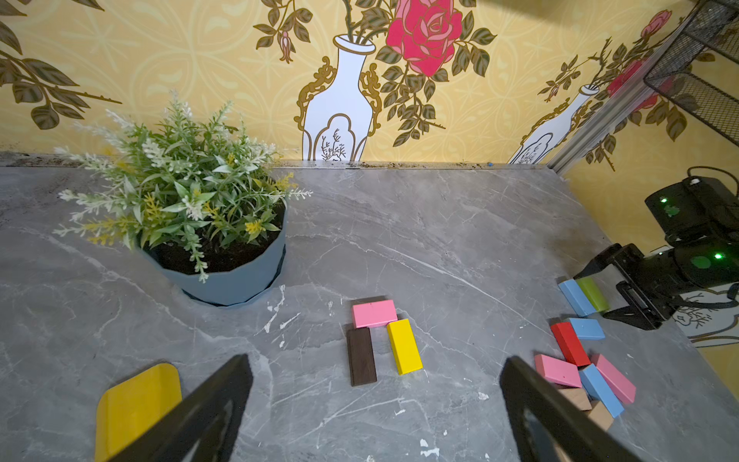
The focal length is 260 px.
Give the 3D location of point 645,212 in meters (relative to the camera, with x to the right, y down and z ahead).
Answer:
(0.648, -0.022, 0.608)

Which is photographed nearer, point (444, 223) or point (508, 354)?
point (508, 354)

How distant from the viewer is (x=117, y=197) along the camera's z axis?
0.183 meters

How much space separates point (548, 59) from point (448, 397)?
0.583m

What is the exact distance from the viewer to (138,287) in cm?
31.3

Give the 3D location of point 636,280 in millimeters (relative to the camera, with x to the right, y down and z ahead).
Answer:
(373, 77, 362)

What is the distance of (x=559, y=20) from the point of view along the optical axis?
1.450ft

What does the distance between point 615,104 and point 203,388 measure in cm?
90.1

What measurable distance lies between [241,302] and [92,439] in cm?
15.7

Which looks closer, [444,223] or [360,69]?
[360,69]

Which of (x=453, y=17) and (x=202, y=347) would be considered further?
(x=453, y=17)

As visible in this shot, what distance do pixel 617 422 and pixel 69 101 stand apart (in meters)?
0.867

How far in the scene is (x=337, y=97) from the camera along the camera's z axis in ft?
1.448

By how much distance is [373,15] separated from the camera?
1.193 ft

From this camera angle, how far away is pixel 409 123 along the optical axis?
1.719 ft

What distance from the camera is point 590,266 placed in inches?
15.99

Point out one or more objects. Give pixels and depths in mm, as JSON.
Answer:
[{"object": "pale blue block", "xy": [576, 297], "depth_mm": 463}, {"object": "potted plant", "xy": [216, 208], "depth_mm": 206}, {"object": "yellow scoop", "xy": [137, 403], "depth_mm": 245}]

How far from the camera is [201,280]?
0.640 ft
